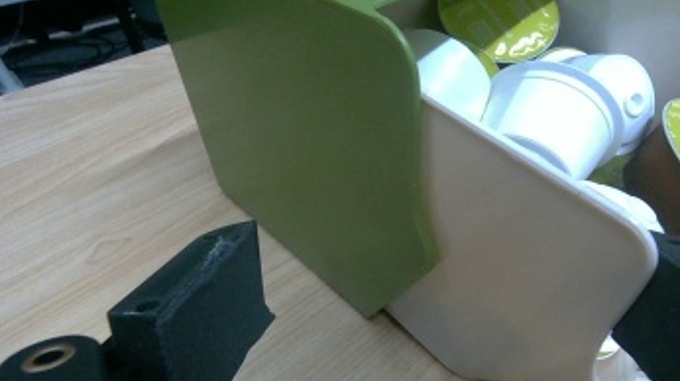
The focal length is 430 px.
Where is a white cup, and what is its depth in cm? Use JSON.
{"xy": [553, 110], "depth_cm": 14.5}
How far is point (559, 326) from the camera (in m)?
0.092
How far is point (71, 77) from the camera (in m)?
0.317
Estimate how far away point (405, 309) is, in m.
0.168
